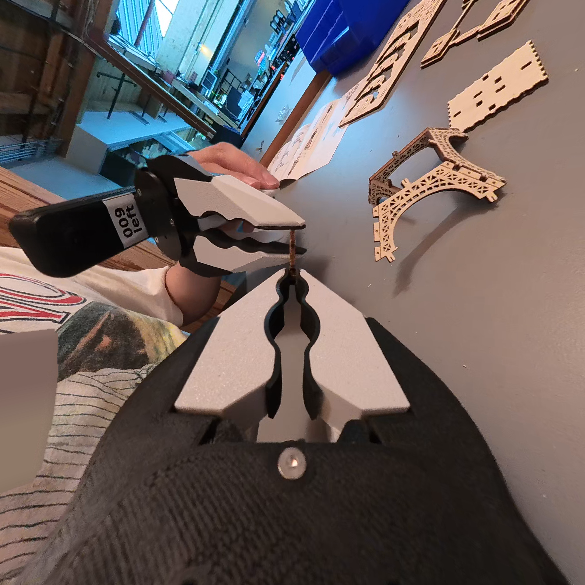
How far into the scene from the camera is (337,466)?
0.161ft

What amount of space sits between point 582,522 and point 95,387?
0.937ft

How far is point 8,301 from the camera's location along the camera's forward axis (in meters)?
0.222

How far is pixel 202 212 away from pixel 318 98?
0.542 metres

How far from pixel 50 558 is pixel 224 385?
40 millimetres

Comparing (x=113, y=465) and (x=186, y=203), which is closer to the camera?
(x=113, y=465)

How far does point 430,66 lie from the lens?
0.233 m

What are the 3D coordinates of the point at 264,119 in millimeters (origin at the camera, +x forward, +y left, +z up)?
(1123, 126, 791)

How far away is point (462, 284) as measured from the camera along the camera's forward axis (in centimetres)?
11.9

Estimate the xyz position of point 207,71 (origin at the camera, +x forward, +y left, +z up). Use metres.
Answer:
(4.937, 1.701, 4.446)

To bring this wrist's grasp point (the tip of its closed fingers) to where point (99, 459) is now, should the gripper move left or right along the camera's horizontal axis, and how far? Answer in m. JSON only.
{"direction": "left", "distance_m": 0.042}

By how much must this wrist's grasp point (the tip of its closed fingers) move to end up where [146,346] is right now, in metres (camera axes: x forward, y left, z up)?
(0.113, 0.159, -0.073)

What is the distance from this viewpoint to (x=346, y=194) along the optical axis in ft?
0.821

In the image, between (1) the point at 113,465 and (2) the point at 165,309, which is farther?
(2) the point at 165,309

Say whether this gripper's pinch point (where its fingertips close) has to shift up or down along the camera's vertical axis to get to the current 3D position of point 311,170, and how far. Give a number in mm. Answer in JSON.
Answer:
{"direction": "up", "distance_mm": 166}

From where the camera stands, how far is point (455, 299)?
0.119 metres

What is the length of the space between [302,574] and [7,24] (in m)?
5.375

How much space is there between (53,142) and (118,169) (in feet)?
2.965

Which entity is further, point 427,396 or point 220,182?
point 220,182

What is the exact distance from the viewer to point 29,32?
3.118 metres

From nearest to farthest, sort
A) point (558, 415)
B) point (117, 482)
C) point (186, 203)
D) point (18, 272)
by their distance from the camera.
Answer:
point (117, 482)
point (558, 415)
point (186, 203)
point (18, 272)

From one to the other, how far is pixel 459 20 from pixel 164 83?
21.055 feet

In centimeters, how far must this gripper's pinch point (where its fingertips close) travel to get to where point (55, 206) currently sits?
16.2

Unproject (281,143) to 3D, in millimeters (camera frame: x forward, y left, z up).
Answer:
(641, 27, 390)

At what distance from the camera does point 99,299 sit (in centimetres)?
29.4

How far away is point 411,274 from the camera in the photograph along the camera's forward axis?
14.5 centimetres

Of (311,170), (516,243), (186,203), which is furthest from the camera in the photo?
(311,170)
